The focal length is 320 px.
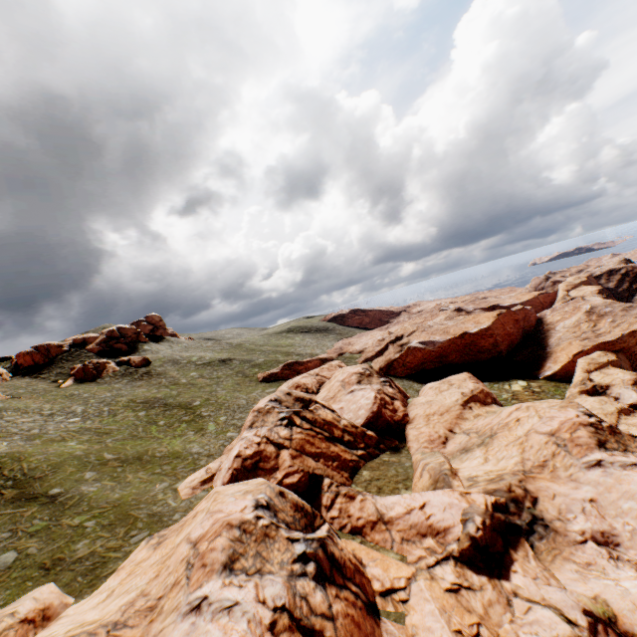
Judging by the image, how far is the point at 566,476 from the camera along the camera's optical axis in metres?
23.9

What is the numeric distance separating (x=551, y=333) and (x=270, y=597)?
7114cm

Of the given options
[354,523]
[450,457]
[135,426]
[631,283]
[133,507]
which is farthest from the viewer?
[631,283]

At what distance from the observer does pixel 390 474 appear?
3012 cm

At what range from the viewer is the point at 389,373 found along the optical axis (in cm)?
5959

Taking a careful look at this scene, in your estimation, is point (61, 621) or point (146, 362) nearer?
point (61, 621)

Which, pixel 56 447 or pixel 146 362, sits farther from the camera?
pixel 146 362

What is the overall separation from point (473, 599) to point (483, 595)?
2.56 feet

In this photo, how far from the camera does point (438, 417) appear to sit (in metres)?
37.6

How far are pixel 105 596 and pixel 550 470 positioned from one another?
31175 millimetres

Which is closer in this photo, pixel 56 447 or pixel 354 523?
pixel 354 523

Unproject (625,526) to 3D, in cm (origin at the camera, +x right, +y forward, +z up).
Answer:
(1933, 2005, -1306)

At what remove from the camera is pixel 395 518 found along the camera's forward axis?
78.0ft

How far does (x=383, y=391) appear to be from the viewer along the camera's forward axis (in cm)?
4191

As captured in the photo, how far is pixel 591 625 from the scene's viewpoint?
15781mm

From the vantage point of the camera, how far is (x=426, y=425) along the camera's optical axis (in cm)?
3641

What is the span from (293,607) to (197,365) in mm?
56714

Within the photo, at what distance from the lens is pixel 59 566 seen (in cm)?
2084

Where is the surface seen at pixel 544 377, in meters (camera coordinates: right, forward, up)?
(36.90, 51.91, -9.65)

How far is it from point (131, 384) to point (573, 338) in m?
77.3

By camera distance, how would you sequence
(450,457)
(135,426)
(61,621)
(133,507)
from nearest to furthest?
(61,621)
(133,507)
(450,457)
(135,426)

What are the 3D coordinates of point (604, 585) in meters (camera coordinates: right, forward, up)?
(15.83, 17.62, -14.79)

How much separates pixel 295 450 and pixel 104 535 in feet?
49.6
